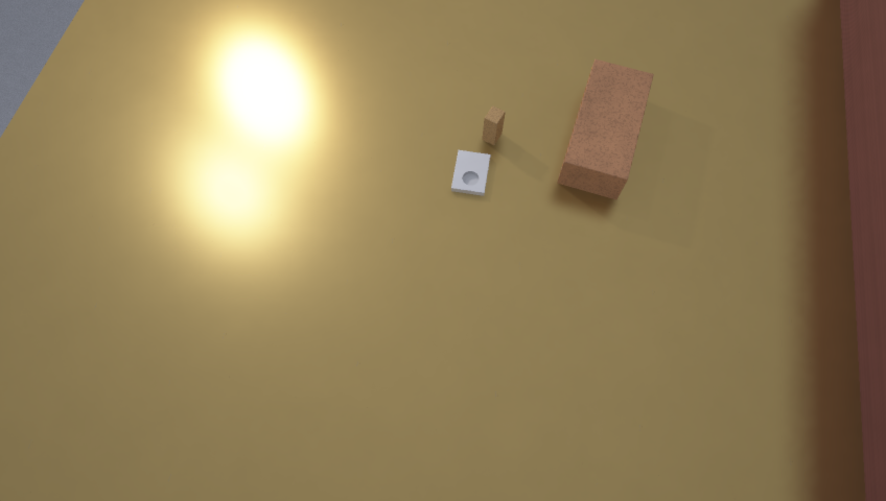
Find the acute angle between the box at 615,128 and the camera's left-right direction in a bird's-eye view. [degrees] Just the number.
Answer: 71
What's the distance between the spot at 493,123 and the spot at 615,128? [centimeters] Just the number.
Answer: 17
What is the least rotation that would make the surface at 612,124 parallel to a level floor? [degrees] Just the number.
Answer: 0
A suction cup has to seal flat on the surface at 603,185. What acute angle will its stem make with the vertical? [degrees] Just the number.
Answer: 90
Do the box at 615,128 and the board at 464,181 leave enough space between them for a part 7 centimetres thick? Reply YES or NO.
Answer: YES.
